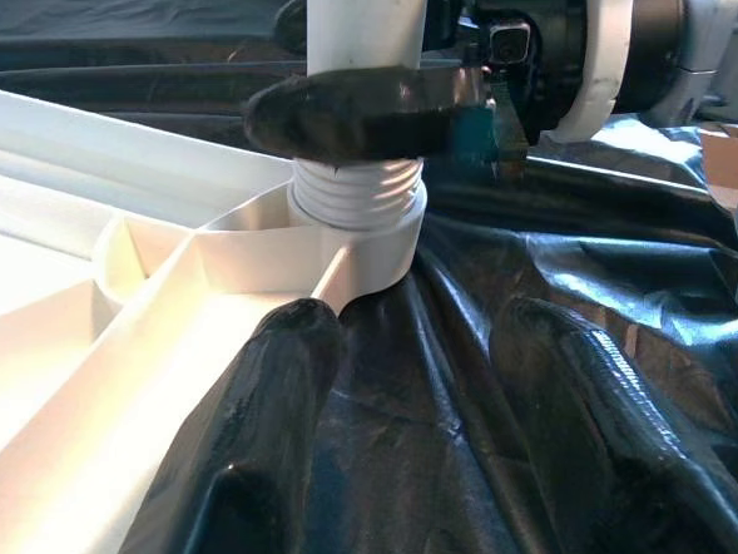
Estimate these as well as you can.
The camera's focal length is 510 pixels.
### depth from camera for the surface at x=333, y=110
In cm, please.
12.1 centimeters.

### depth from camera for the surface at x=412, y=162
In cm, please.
14.9 centimeters.

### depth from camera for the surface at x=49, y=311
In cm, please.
14.2 centimeters.

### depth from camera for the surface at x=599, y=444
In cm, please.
6.3 centimeters.

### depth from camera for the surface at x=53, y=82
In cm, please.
25.1 centimeters.

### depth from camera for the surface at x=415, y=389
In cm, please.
13.8 centimeters.

